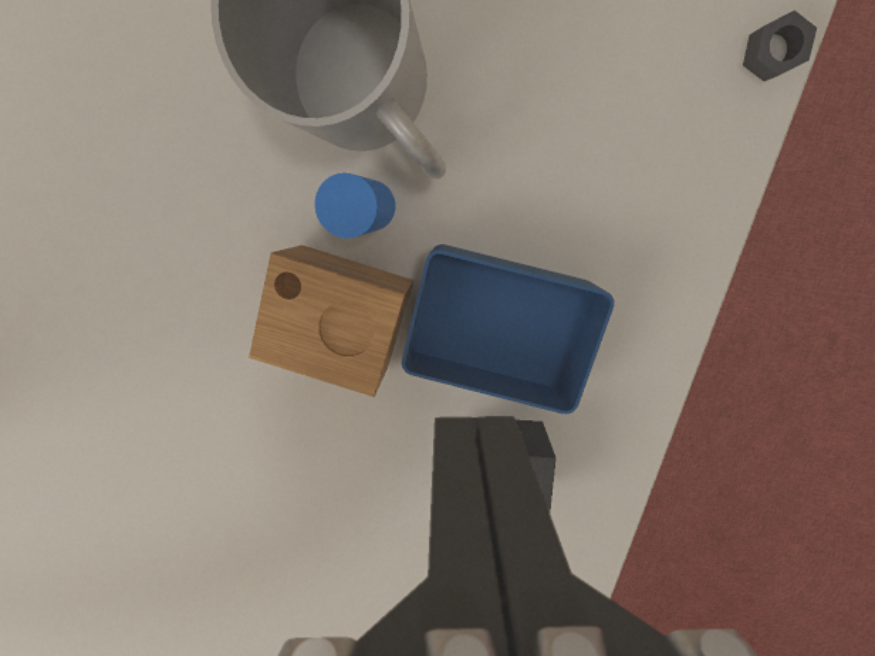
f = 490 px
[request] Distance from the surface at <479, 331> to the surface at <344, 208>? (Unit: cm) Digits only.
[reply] 12.2
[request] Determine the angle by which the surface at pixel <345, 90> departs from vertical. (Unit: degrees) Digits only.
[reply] 90
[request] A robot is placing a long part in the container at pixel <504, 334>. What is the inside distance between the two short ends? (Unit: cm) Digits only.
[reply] 10.0
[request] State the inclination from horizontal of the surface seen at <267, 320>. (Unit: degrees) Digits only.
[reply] 0
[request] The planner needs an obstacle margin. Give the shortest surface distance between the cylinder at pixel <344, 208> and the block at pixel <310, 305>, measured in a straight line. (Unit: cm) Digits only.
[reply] 2.1
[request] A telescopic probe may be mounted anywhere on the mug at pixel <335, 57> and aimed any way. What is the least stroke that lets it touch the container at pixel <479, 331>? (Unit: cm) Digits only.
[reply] 3.6
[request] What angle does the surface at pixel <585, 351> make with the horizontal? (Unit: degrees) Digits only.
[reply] 89
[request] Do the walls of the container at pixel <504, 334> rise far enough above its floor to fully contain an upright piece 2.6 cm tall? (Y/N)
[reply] Y
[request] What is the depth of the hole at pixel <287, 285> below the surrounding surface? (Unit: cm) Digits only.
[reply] 1.4
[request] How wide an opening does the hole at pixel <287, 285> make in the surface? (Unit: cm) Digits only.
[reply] 1.5
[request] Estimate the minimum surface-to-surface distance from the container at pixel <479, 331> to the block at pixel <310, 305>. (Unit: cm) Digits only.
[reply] 0.6
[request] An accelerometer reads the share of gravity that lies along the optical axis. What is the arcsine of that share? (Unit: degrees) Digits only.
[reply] 76
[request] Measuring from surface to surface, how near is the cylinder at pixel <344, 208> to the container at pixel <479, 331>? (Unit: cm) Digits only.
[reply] 3.1
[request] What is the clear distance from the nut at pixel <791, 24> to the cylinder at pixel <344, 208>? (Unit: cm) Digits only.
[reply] 20.2
